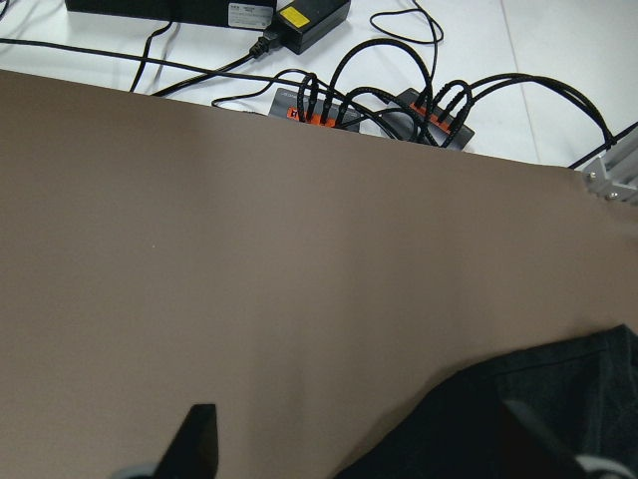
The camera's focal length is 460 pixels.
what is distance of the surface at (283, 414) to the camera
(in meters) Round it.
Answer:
Somewhere near 0.28 m.
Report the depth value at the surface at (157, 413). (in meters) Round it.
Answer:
Looks like 0.27 m.
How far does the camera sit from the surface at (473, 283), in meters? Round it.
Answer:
Somewhere near 0.35 m.
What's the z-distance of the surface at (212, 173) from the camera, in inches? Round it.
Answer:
Roughly 14 in.
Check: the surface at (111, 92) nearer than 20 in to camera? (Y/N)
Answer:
Y
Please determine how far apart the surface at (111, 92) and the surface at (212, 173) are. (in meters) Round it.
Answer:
Estimated: 0.11 m.
